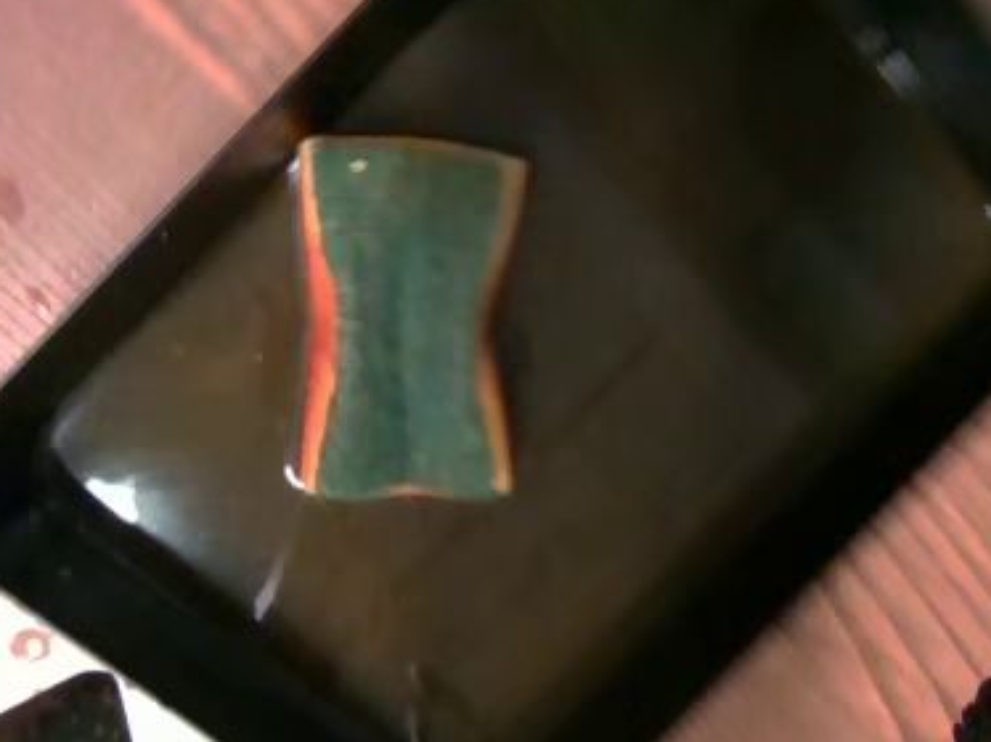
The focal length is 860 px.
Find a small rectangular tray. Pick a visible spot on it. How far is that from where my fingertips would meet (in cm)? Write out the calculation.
Where the fingertips would meet: at (536, 722), depth ≈ 9.5 cm
Small rectangular tray: at (854, 443), depth ≈ 27.2 cm
Ahead = object depth - fingertip depth = 27.2 - 9.5 = 17.7 cm
Right of the fingertips ≈ 9.9 cm
Down from the fingertips ≈ -2.5 cm
Total distance = sqrt(ahead^2 + right^2 + down^2) = sqrt(17.7^2 + 9.9^2 + (-2.5)^2) = 20.4 cm
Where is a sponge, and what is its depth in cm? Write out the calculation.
Pixel: (406, 319)
Edge pixels: (402, 498), (408, 137)
Apparent span = sqrt((408 - 402)^2 + (498 - 137)^2) = 361 px
Actual span ≈ 9.0 cm
Depth = focal length * actual span / apparent span = 860 * 9.0 / 361 = 21.4 cm
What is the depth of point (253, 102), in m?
0.225
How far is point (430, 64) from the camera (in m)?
0.228
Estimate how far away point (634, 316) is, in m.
0.252
